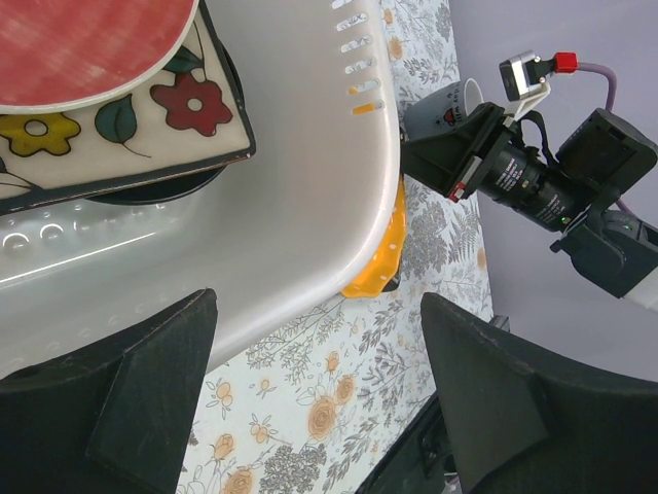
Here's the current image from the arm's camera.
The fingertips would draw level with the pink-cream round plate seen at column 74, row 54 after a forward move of 11 cm.
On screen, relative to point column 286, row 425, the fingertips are higher.
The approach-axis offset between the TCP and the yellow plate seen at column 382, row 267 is 17 cm.
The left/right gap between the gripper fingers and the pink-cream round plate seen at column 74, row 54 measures 11 cm left.
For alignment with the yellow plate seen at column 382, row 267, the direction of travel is right.
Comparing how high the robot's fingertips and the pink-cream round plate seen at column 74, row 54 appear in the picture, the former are lower.
